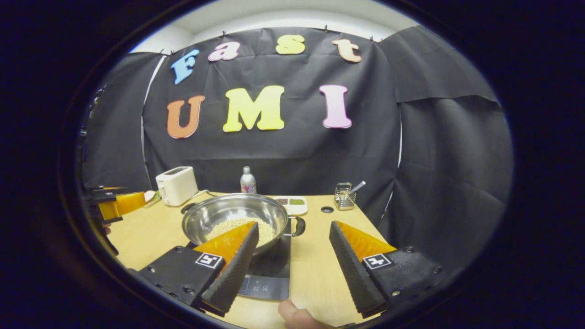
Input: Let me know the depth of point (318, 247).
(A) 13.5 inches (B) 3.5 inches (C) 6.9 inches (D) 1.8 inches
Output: A
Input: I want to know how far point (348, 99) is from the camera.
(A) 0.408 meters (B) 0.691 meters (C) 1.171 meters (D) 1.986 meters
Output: B
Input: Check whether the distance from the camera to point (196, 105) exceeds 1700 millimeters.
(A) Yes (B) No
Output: B
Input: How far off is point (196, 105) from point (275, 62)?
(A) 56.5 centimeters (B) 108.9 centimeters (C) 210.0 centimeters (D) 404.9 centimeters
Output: A
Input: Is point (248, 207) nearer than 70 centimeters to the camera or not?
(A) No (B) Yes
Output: B
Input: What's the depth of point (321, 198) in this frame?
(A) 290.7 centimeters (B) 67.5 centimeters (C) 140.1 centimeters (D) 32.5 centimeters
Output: B
